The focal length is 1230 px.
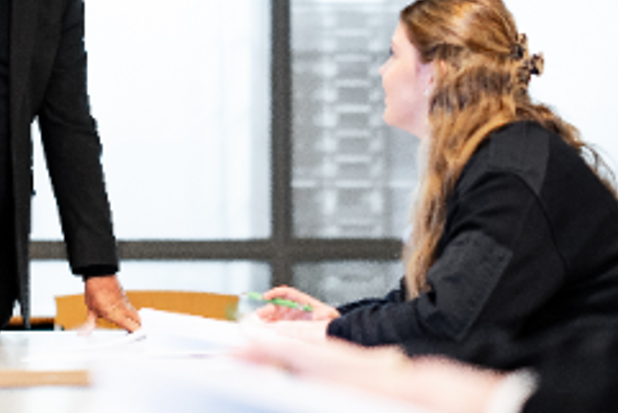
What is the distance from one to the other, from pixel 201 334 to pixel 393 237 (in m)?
2.76

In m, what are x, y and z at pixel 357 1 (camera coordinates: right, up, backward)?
(0.17, 0.73, -4.36)

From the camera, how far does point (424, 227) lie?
1.99 meters

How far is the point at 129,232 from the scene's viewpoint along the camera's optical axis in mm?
4370

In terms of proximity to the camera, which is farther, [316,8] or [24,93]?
[316,8]

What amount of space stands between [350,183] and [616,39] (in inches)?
42.7

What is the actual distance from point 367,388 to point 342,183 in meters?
3.63

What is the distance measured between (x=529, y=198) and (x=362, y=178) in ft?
8.83

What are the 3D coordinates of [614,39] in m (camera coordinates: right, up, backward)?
(1.09, 0.60, -4.40)

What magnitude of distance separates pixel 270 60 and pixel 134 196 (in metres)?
0.68

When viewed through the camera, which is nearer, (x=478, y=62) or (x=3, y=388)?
(x=3, y=388)

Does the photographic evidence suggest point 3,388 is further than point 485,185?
No

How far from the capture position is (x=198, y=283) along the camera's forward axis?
4385 mm

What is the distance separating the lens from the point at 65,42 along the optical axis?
7.88 feet

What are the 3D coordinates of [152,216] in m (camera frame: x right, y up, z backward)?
(-0.55, -0.03, -4.36)

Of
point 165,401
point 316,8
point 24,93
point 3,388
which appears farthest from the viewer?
point 316,8

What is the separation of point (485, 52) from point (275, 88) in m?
2.40

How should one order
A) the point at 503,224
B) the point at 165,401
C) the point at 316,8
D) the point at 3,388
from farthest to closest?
the point at 316,8 > the point at 503,224 > the point at 3,388 > the point at 165,401

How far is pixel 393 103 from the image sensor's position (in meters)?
2.12

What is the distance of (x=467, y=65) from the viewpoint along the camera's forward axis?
1.97 metres

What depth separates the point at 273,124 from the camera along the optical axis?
435cm

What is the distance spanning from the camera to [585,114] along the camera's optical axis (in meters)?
4.43

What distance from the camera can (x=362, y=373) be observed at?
766 mm
